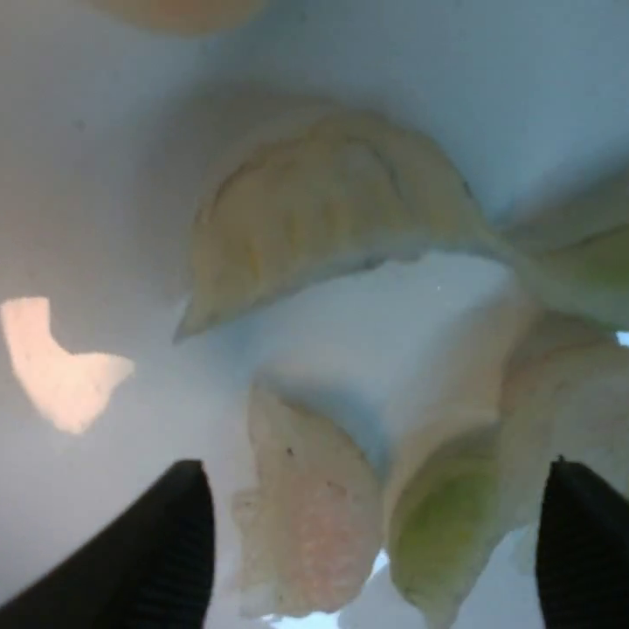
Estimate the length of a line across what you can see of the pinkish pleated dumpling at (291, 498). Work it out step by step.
Real size: about 2.6 cm
Endpoints: (233, 498), (380, 498)
Size in pixels = 380 - 233 = 147 px
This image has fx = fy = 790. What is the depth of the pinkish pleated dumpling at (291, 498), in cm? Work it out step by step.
Distance = focal length * real size / size in pixels = 790 * 2.6 / 147 = 14.0 cm
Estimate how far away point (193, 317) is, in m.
0.12
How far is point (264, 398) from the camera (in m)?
0.13
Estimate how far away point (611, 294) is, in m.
0.13
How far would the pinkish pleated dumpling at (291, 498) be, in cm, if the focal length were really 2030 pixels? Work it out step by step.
Distance = focal length * real size / size in pixels = 2030 * 2.6 / 147 = 35.9 cm
